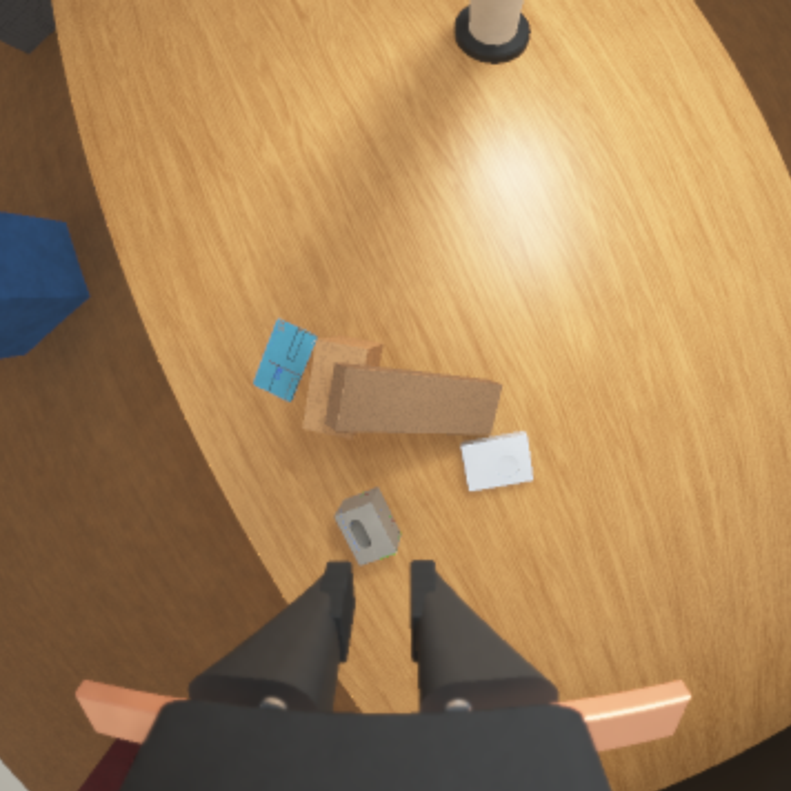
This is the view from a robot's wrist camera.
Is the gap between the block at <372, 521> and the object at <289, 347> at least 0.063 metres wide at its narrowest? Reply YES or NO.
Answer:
YES
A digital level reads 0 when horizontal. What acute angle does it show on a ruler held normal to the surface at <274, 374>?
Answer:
approximately 90 deg
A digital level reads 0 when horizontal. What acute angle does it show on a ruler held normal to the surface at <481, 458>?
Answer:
approximately 90 deg
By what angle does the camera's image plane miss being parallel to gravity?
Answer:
approximately 79 deg
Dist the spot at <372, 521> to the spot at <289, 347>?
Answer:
approximately 0.220 metres
